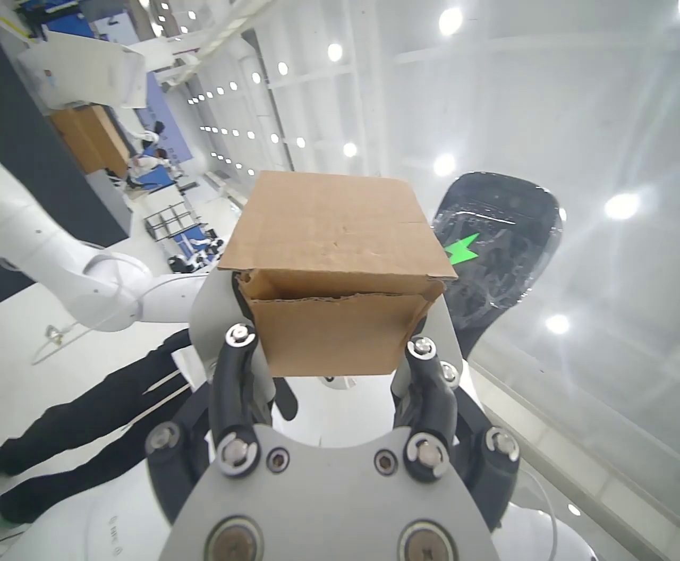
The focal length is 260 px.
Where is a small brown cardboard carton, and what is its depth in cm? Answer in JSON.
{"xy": [341, 262], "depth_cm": 9.0}
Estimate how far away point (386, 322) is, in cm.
10.6
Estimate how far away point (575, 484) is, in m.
5.464
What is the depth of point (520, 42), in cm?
413.1
